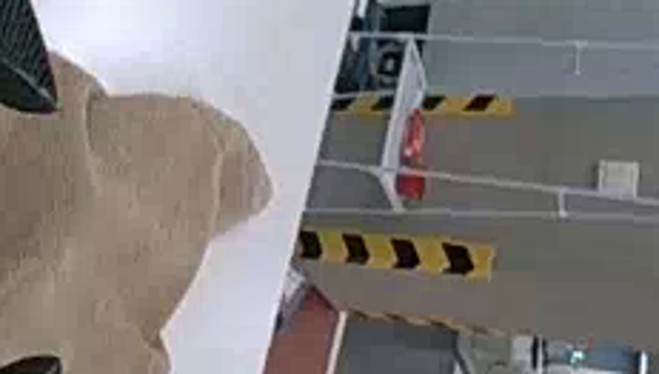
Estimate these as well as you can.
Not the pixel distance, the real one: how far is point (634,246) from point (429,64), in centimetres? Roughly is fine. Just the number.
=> 105
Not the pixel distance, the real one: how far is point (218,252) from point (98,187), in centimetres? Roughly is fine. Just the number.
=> 18
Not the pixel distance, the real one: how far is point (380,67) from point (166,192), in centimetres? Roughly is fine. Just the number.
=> 240
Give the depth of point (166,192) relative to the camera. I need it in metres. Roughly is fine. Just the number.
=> 0.37
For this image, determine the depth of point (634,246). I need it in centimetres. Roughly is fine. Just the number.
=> 200
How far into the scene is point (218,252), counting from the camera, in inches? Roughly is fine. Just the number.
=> 19
